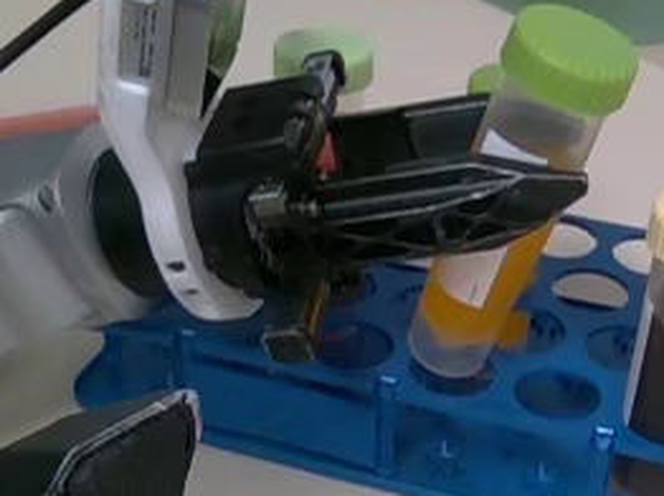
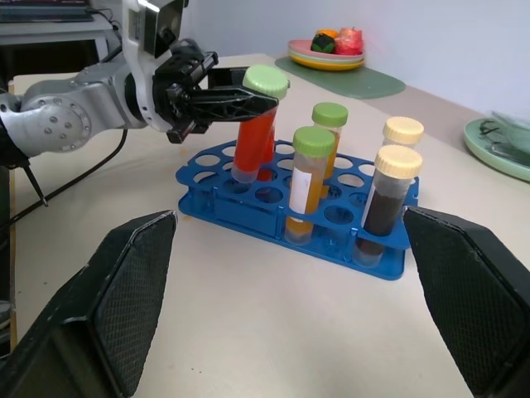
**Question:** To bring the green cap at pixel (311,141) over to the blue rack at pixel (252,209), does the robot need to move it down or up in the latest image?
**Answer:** down

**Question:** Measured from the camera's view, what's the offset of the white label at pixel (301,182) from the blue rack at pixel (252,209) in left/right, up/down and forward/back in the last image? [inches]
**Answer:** right 1.6 inches, up 0.9 inches, back 1.9 inches

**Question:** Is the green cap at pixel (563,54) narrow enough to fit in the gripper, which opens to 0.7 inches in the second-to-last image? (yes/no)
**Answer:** no

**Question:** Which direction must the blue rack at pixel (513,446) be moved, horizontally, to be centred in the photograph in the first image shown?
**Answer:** left

